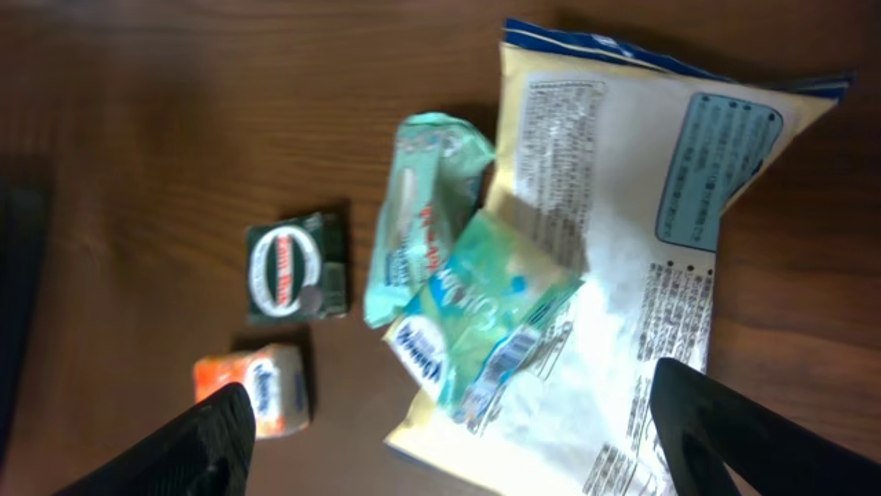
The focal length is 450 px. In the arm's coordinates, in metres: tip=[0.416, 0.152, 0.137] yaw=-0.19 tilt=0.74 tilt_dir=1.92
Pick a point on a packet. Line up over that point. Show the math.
Packet: pixel (465, 332)
Spot straight below the gripper: (541, 372)
Offset right in the image ~ -0.021 m
Offset up in the image ~ 0.016 m
Image right, in the arm's axes = (cos(yaw), sin(yaw)) = (cos(-0.19), sin(-0.19)) = (0.982, -0.189)
Image up, in the arm's axes = (-sin(yaw), cos(yaw)) = (0.189, 0.982)
Move = offset right * image right + offset up * image up = -0.021 * (0.982, -0.189) + 0.016 * (0.189, 0.982) = (-0.018, 0.020) m
Goal = tip + move = (0.416, 0.152) + (-0.018, 0.020) = (0.398, 0.172) m
Distance to move = sqrt((-0.018)**2 + 0.020**2) = 0.027 m
Lined up to begin with (within 0.02 m)? 0.027 >= 0.02, so no
